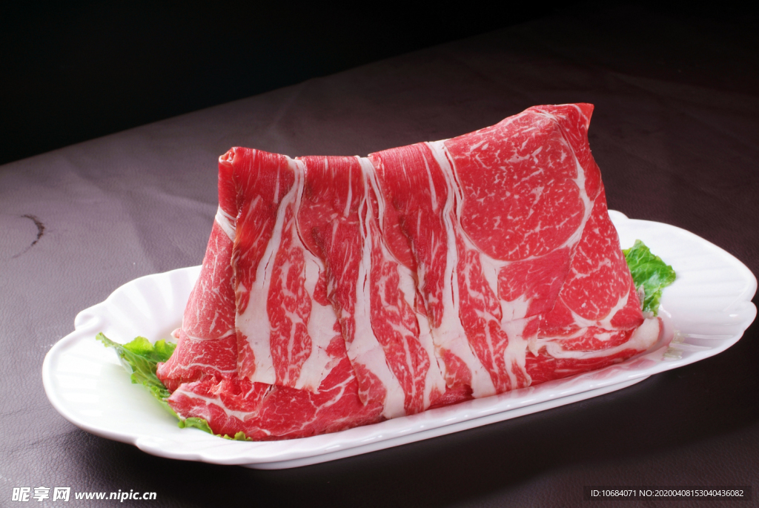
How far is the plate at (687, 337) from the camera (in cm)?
86.8
